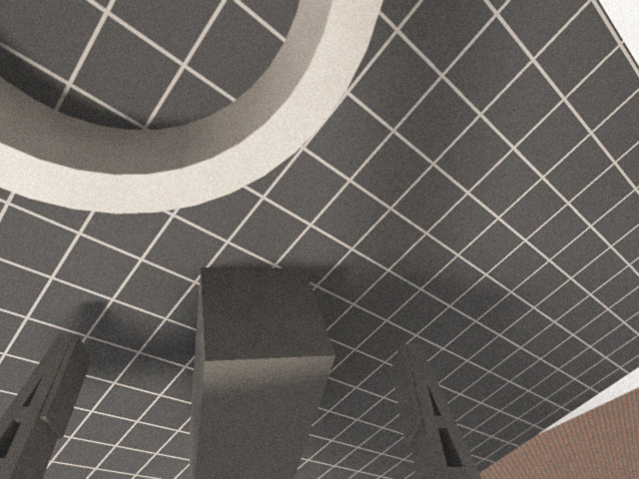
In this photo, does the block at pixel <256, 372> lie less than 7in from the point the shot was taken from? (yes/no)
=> yes
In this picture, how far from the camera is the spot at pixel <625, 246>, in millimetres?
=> Looks like 178mm.
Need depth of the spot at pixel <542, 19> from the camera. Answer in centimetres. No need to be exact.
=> The spot at pixel <542, 19> sits about 11cm away.
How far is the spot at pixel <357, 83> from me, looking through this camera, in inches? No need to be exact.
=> About 4in from the camera.
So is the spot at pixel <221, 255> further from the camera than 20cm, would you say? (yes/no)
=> no
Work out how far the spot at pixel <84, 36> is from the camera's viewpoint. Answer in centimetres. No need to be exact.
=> Roughly 9cm.
